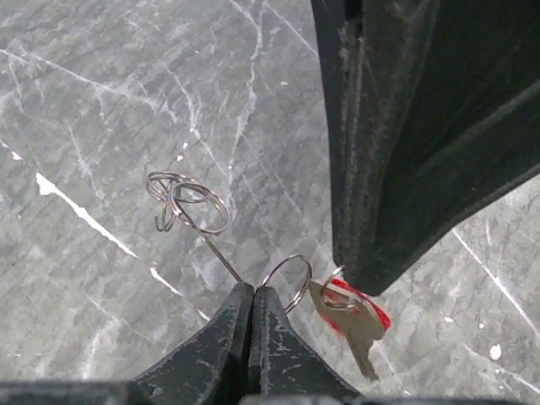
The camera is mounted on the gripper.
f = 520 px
> Of the two, the point at [342, 28] and the point at [104, 219], which is closest to the camera?
[1] the point at [104, 219]
[2] the point at [342, 28]
2
> From the camera's point of view, is the point at [308, 329] or the point at [143, 165] farther away?
[1] the point at [308, 329]
[2] the point at [143, 165]
2
> Looking at this photo, would you say the point at [134, 275] is nearer to the camera than the point at [537, 152]?
[1] Yes
[2] No
2
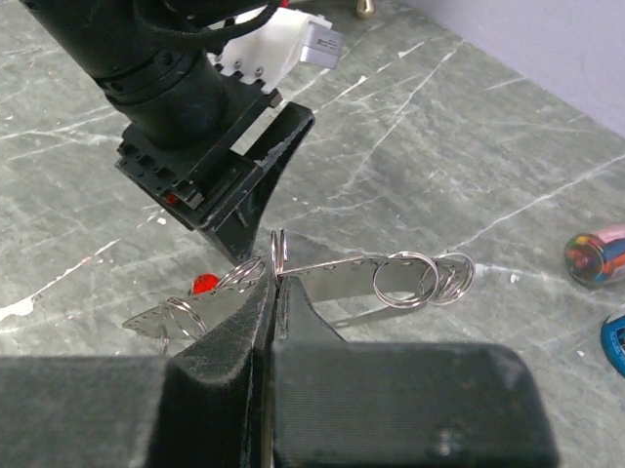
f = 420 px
> Of the two, the point at [511, 136] and the point at [234, 206], which is closest to the camera?
[1] the point at [511, 136]
[2] the point at [234, 206]
2
> From the camera's point of view, is the point at [606, 211] or the point at [253, 228] farther away?
[1] the point at [606, 211]
[2] the point at [253, 228]
1
> Looking at this photo, would you say the point at [553, 45] is nearer to the camera than the point at [476, 221]?
[1] Yes
[2] No
2
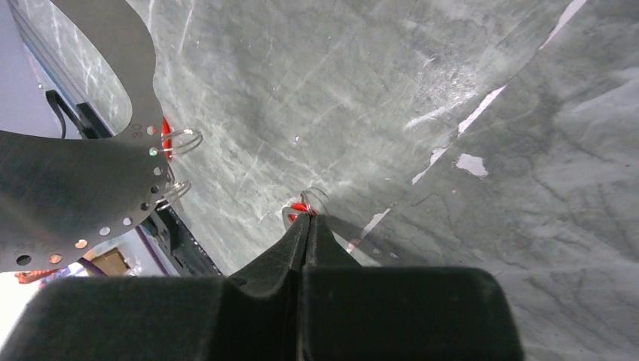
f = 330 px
> Of the two, the point at [10, 241] and the point at [463, 108], which is closest to the camera?
[1] the point at [10, 241]
[2] the point at [463, 108]
2
> From the camera's point of view, is the point at [535, 204] or the point at [134, 218] farther away?
[1] the point at [535, 204]
[2] the point at [134, 218]
2
> Looking at this photo, would you say the point at [83, 344] is nearer to the camera than the point at [431, 108]?
[1] No
[2] Yes
2
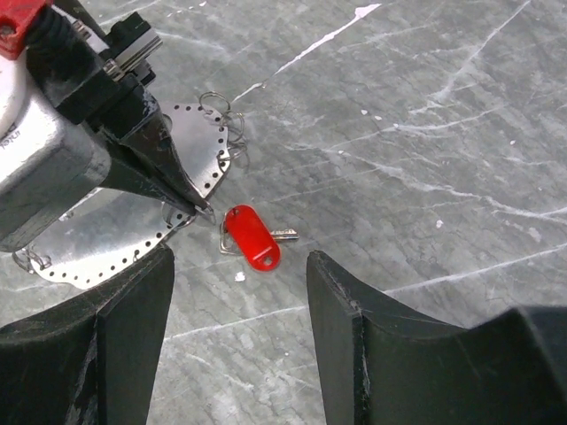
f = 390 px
> Of the two, the point at [135, 106] and the point at [395, 321], which is closest to the camera?
[1] the point at [395, 321]
[2] the point at [135, 106]
1
> From the camera's point of view, is the point at [125, 340] or the point at [236, 344] farther away?
[1] the point at [125, 340]
[2] the point at [236, 344]
2
> Looking at this photo, would you say the point at [159, 373] is nearer to the camera than the point at [97, 369]?
[1] Yes
[2] No
2
